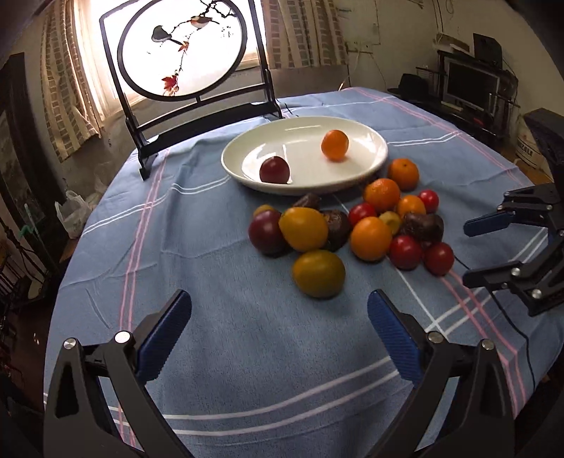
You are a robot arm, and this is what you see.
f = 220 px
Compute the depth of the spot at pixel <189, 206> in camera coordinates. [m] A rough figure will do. Approximately 0.29 m
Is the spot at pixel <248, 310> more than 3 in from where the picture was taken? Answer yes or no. Yes
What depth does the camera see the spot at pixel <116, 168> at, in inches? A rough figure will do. Approximately 38 in
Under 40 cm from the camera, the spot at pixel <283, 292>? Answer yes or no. Yes
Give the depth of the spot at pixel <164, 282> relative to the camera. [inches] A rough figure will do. Approximately 8 in
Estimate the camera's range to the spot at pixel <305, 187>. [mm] Approximately 224 mm
